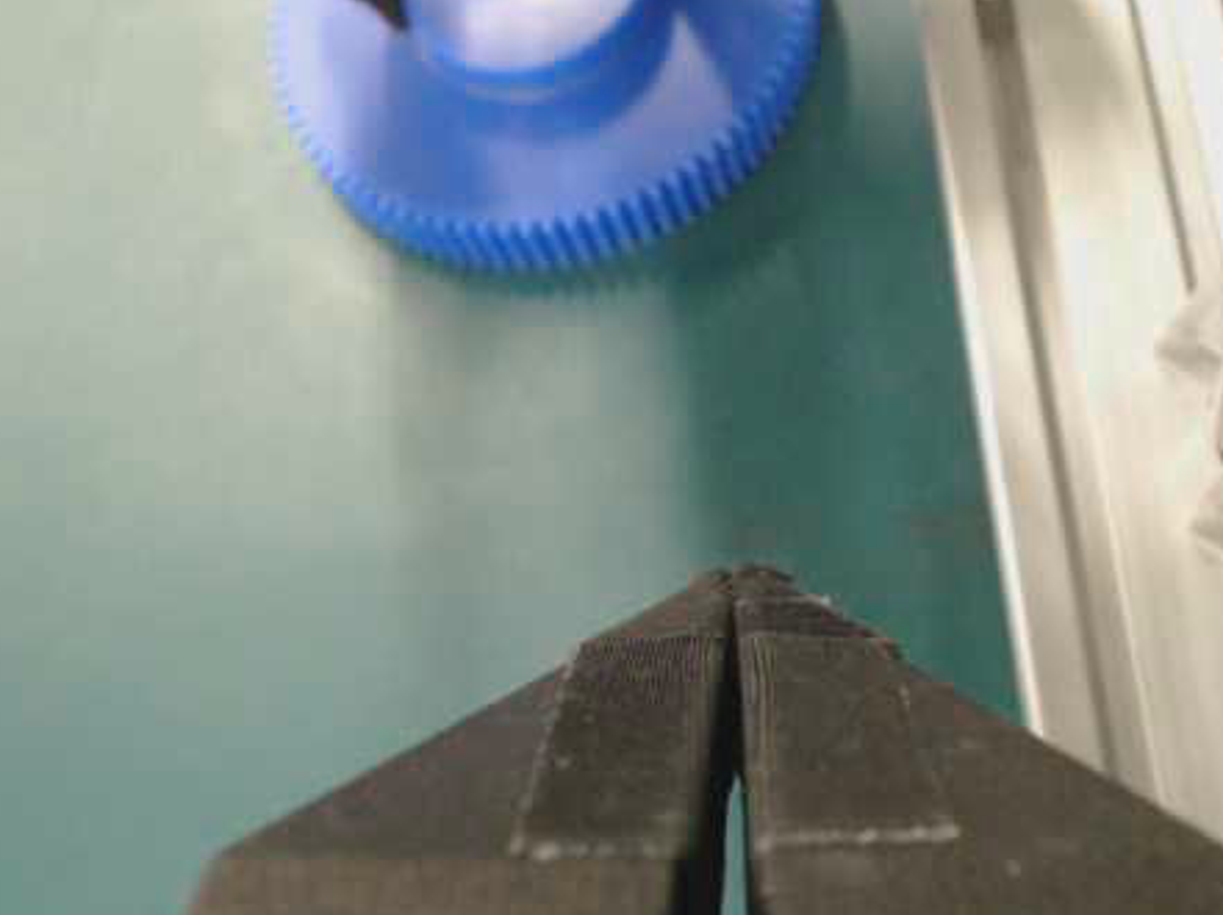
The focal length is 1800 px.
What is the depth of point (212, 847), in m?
0.34
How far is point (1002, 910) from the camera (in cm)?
8.6
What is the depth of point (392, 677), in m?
0.35
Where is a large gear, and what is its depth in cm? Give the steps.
Location: (569, 103)
Edges: (275, 77), (805, 77)
Size in pixels = 805 − 275 = 530 px
Actual size ≈ 11.5 cm
Depth = focal length × actual size / size in pixels = 1800 × 11.5 / 530 = 39.1 cm
